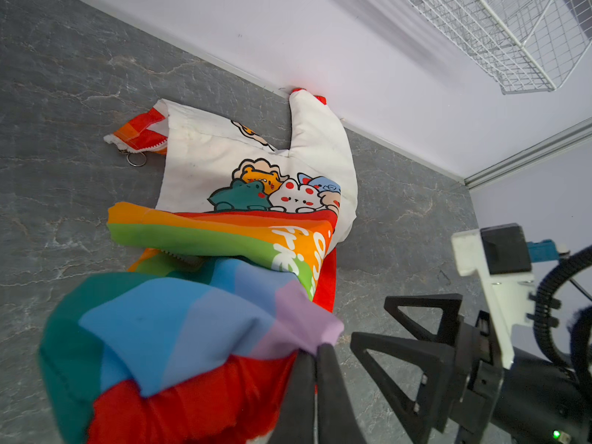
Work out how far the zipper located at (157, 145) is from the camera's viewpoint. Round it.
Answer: 32 cm
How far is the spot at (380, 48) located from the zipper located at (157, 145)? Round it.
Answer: 40 cm
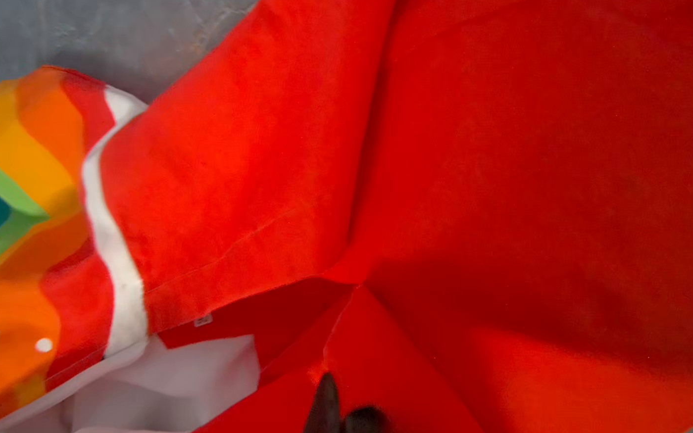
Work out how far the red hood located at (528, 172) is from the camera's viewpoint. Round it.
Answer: 10 cm
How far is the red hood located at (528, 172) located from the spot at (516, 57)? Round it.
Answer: 3 cm
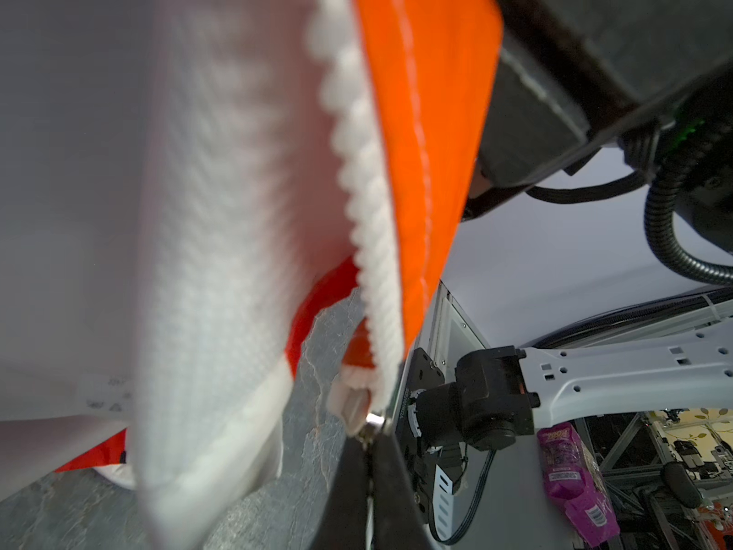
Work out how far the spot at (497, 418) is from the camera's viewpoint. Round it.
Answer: 31 cm
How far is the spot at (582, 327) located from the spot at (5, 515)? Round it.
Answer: 75 cm
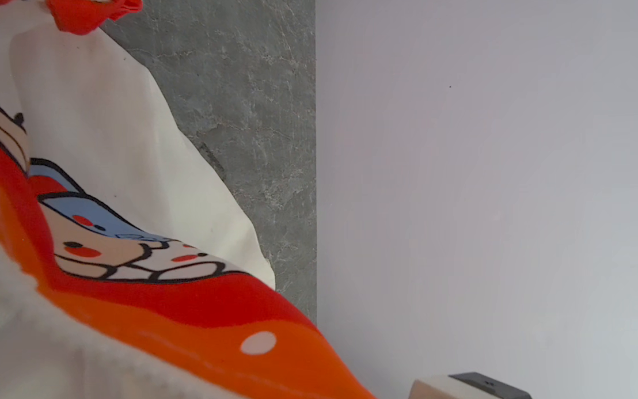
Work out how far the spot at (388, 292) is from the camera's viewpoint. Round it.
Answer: 58 cm
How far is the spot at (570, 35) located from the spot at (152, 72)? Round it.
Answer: 50 cm
